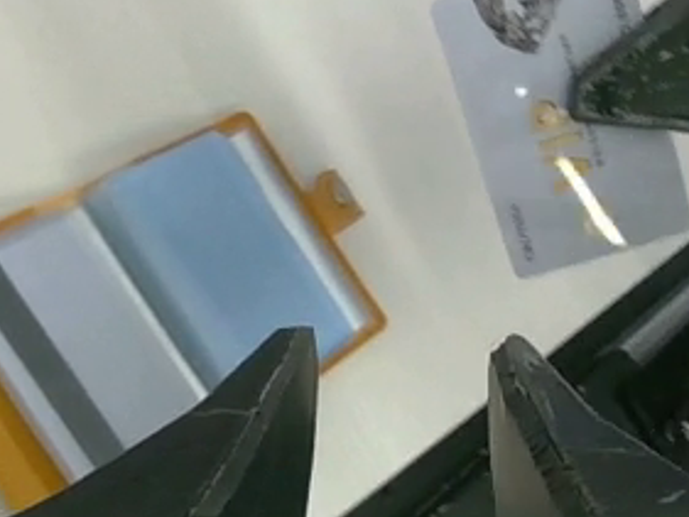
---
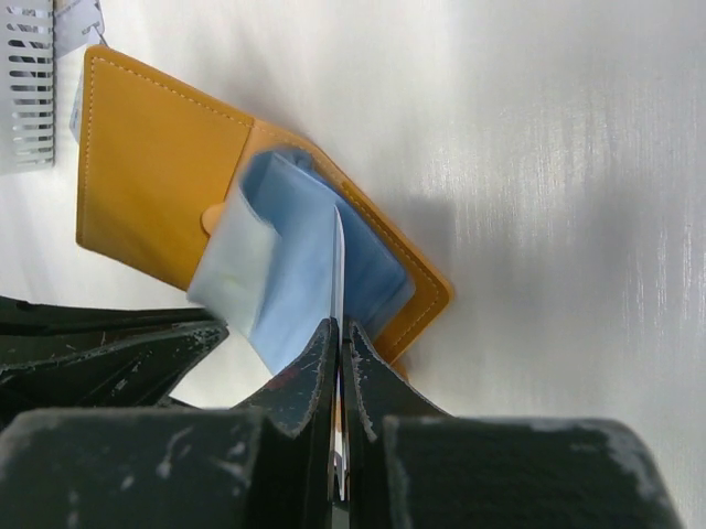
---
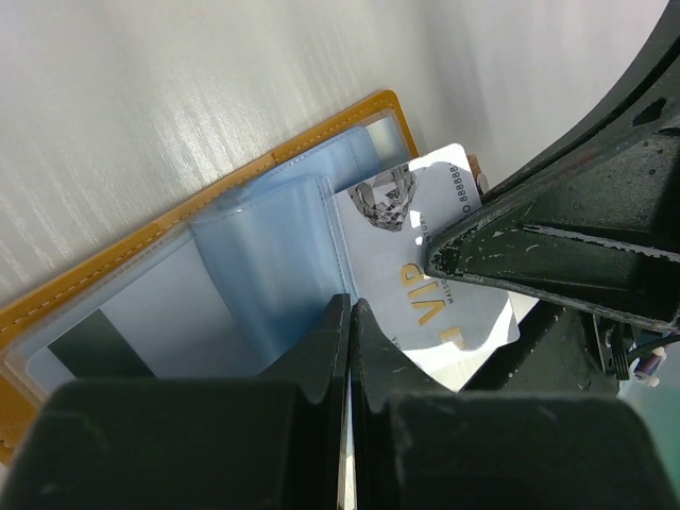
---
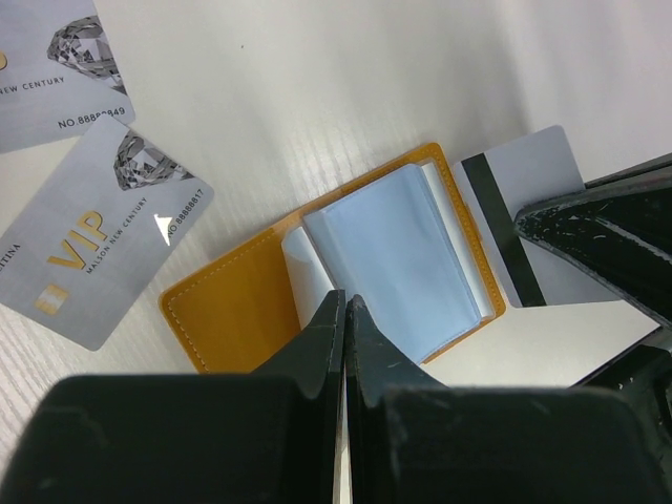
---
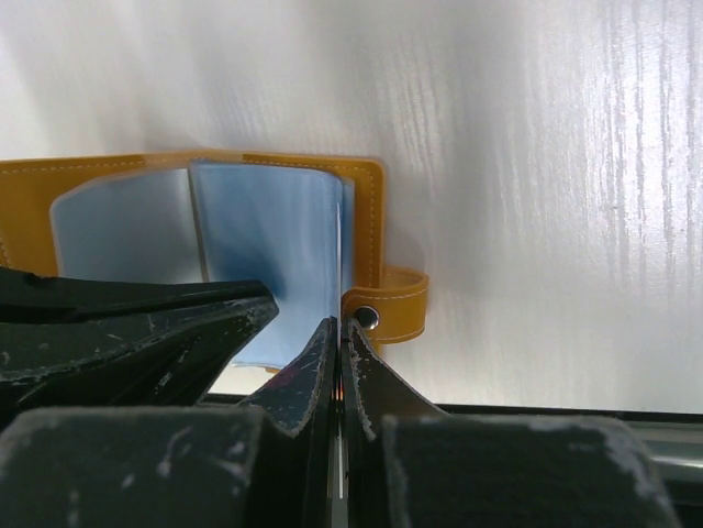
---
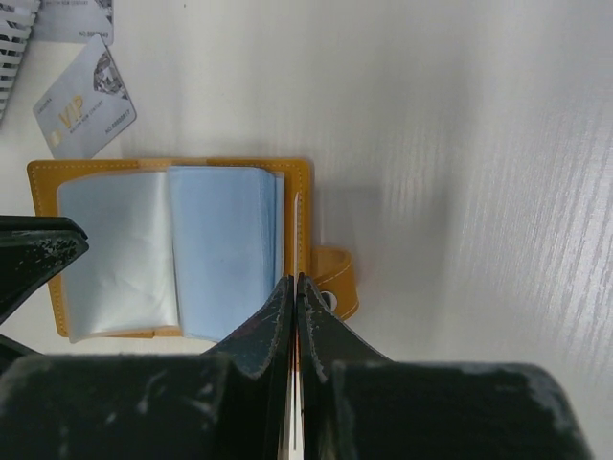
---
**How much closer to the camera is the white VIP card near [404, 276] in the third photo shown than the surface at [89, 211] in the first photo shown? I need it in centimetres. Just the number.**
18.1

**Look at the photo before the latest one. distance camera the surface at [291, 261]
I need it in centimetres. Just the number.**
17.0

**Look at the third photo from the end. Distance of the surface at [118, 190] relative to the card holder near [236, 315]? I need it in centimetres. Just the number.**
7.3

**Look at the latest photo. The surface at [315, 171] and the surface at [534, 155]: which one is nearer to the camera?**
surface at [534, 155]

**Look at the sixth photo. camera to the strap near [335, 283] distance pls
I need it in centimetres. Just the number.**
16.4

